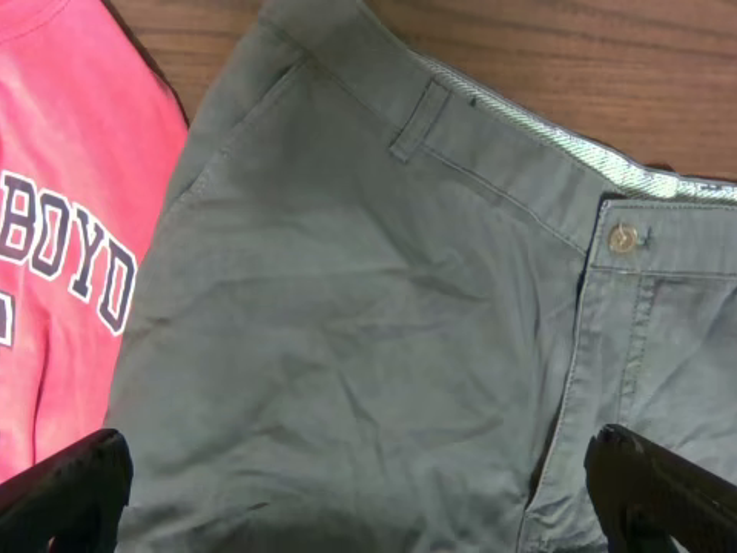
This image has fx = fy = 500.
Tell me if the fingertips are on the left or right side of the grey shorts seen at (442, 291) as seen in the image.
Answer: Left
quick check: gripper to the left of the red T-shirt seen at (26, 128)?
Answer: No
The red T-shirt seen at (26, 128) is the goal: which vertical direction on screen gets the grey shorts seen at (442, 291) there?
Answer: Up
